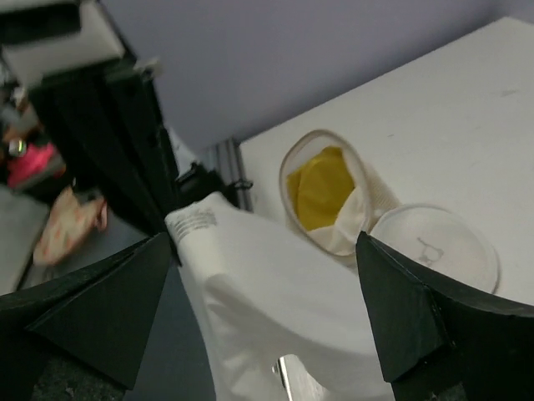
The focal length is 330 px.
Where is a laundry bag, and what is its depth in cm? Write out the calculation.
Position in the image: (335, 194)
Edges: (283, 159), (373, 224)
Span in pixels = sqrt((373 - 283)^2 + (224 - 159)^2) = 111 px
Physical span ≈ 16.2 cm
Depth = focal length * physical span / span in pixels = 330 * 16.2 / 111 = 48.2 cm
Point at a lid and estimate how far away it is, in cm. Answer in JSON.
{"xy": [429, 234], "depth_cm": 46.1}
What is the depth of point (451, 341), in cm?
6.9
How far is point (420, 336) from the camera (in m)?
0.08
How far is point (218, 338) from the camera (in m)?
0.16
